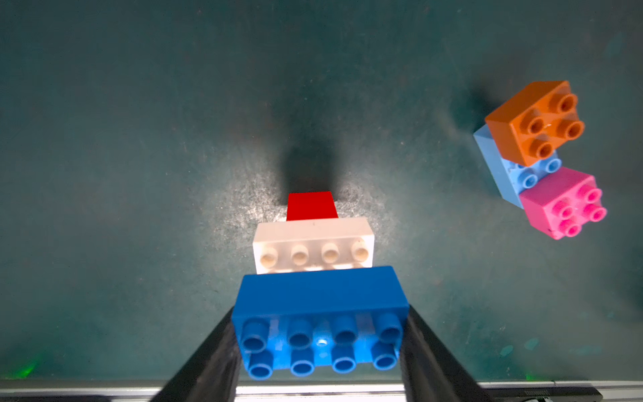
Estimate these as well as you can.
the small pink plastic brick at (561, 204) in-plane fingertip correction: 148mm to the right, then 22mm up
jaw tips to the white building block at (311, 245) forward along the gripper's pointing direction: 26mm
the blue brick at (309, 320) left-right offset from the fingertips: 4mm to the left
finger alignment to the white building block at (311, 245): 4mm to the left, then 19mm up
Vertical direction from the gripper axis to the blue brick at (309, 320) in wrist view: Up
forward gap from the fingertips along the tool axis to the small pink plastic brick at (561, 204): 58mm
